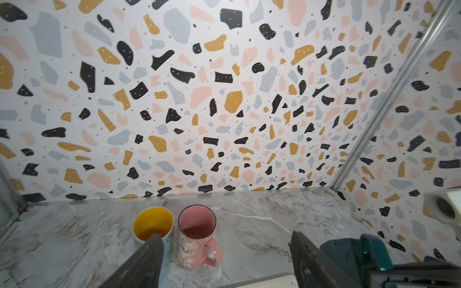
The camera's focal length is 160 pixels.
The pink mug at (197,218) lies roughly 13.3 inches from the fingertips.
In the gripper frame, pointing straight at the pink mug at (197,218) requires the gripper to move down.
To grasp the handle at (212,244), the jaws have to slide left.
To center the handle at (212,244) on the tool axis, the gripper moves 1.2 inches left and 9.0 inches down.
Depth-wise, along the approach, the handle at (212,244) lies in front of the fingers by 6.4 inches.
